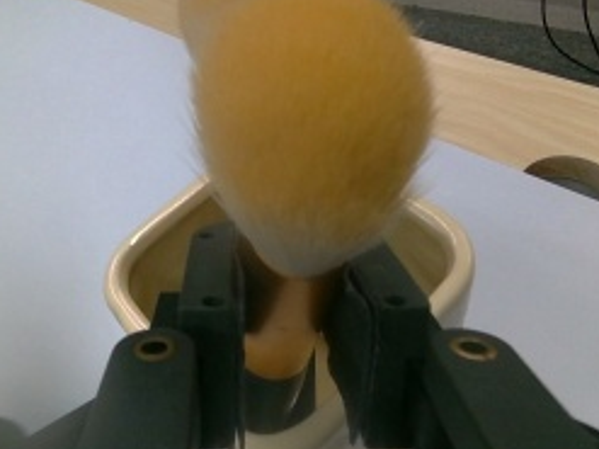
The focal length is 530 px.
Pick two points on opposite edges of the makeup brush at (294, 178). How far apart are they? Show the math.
Physical size ≈ 2.7 cm
Opposite edges: (217, 195), (423, 150)
Apparent size = √((423 − 217)² + (195 − 150)²) = 211 px
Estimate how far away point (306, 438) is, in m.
0.092
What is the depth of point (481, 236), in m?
0.254
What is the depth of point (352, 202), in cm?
6.5
